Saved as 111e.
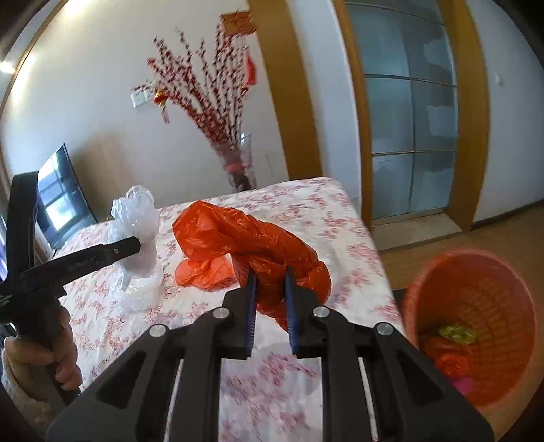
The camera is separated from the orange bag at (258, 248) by 11.9 centimeters.
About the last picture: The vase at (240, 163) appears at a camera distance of 64.6 centimeters.
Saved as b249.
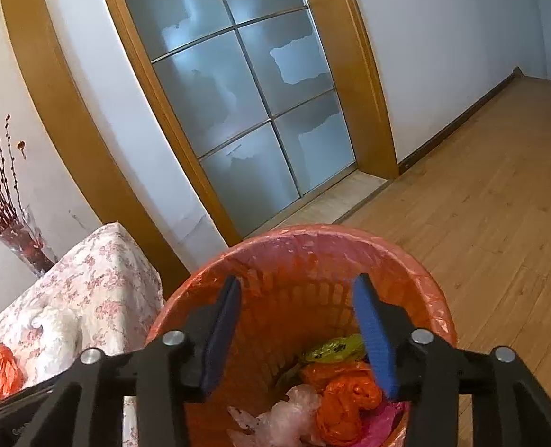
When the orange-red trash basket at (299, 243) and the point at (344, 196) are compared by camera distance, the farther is the point at (344, 196).
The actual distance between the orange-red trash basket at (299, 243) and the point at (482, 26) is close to 274.4 centimeters.
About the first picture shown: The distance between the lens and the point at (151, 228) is 19.3 centimeters.
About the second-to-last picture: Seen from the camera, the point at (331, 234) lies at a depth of 35.8 centimeters.
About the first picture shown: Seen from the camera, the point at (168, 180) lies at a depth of 102.4 centimeters.
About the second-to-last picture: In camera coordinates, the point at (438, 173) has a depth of 118.1 centimeters.
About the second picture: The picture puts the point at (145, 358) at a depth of 6.8 centimeters.
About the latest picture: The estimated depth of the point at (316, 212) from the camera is 162.5 centimeters.
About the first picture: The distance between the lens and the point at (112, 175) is 100.5 centimeters.
